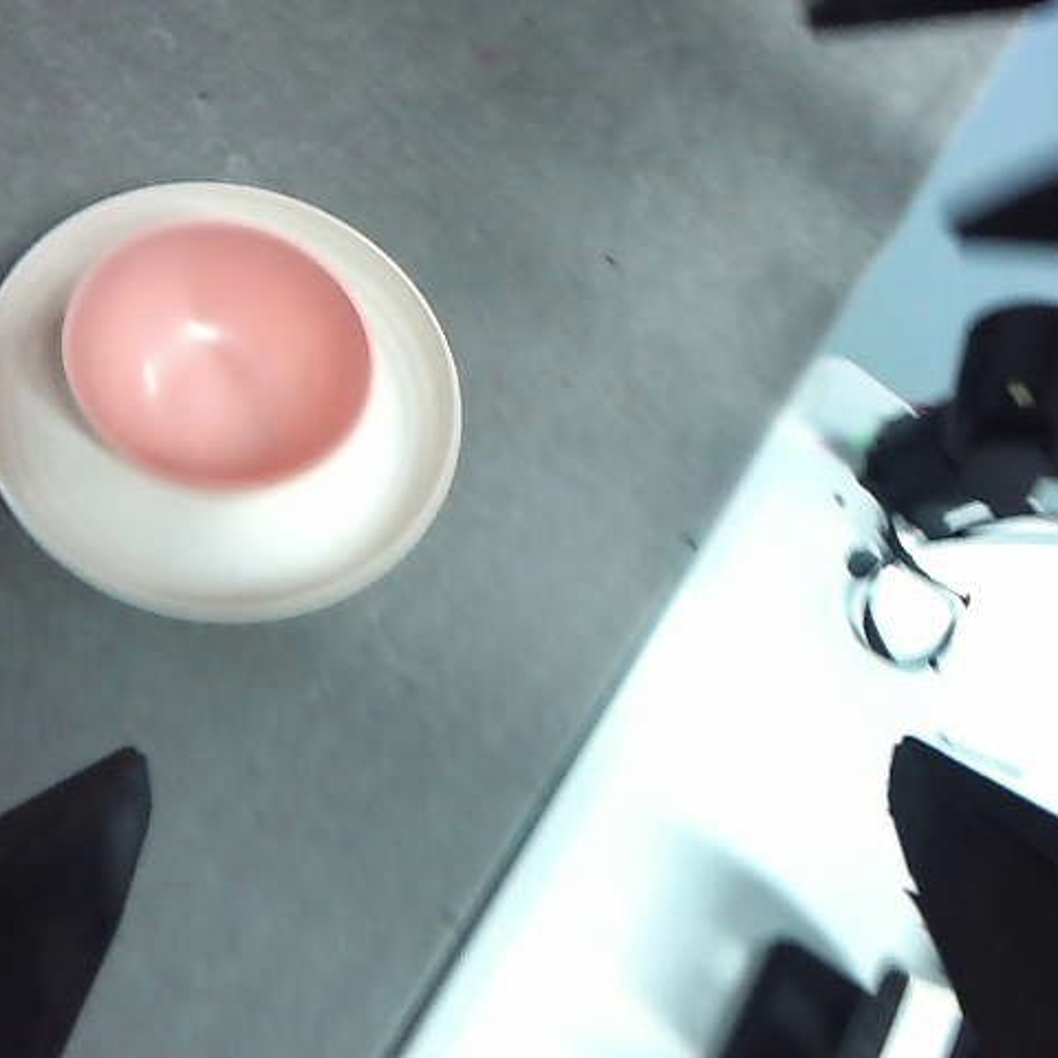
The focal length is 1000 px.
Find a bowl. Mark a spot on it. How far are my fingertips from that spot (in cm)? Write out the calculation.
Where the fingertips would meet: pixel (531, 770), depth ≈ 12.3 cm
Bowl: pixel (214, 347), depth ≈ 45.7 cm
Forward = object depth - fingertip depth = 45.7 - 12.3 = 33.4 cm
Right of the fingertips ≈ -14.2 cm
Down from the fingertips ≈ -11.3 cm
Straight-line distance = sqrt(forward^2 + right^2 + down^2) = sqrt(33.4^2 + (-14.2)^2 + (-11.3)^2) = 38.0 cm
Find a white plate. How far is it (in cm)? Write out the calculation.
Position in the image: (283, 549)
Opposite edges: (216, 184), (216, 620)
Size in pixels = 620 - 184 = 436 px
Real size ≈ 20.4 cm
Distance from the camera = focal length * real size / size in pixels = 1000 * 20.4 / 436 = 46.8 cm
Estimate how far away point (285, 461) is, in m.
0.435
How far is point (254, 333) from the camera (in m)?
0.456
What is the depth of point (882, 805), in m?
0.519
